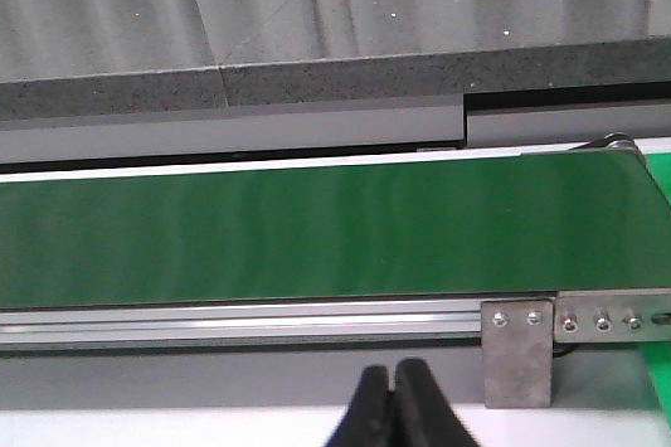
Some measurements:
- To retreat from the metal bracket at pixel 518,354, should a gripper at the image's centre head left or right in the picture?
Options: right | left
- left
- Which way should the metal bracket at pixel 518,354 slide to get farther from the centre of the photo, right or left?
Options: right | left
- right
